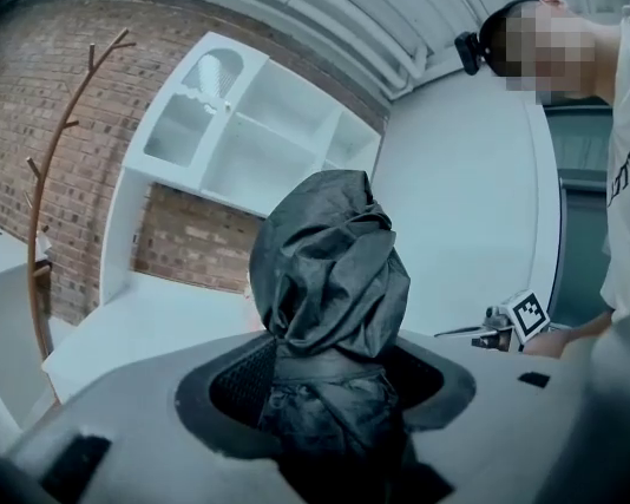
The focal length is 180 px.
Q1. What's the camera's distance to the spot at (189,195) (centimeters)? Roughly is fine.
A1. 76 centimeters, roughly.

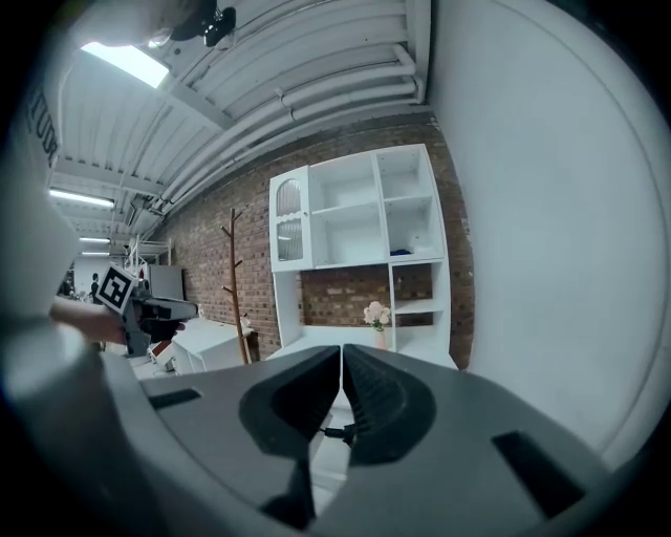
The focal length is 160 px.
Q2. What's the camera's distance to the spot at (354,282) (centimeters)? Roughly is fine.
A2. 114 centimeters, roughly.

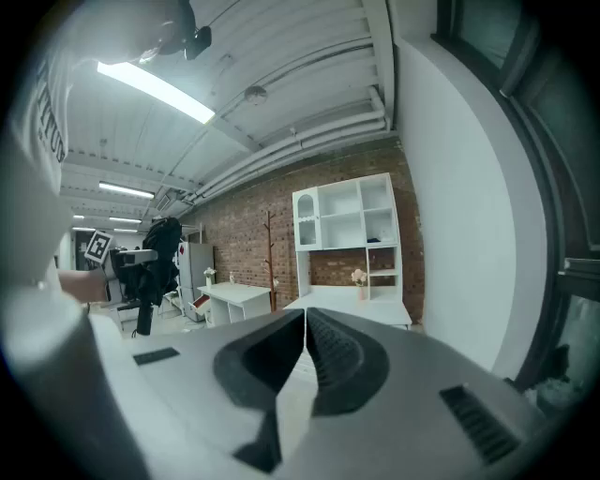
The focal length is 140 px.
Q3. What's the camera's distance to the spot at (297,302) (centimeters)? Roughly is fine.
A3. 132 centimeters, roughly.

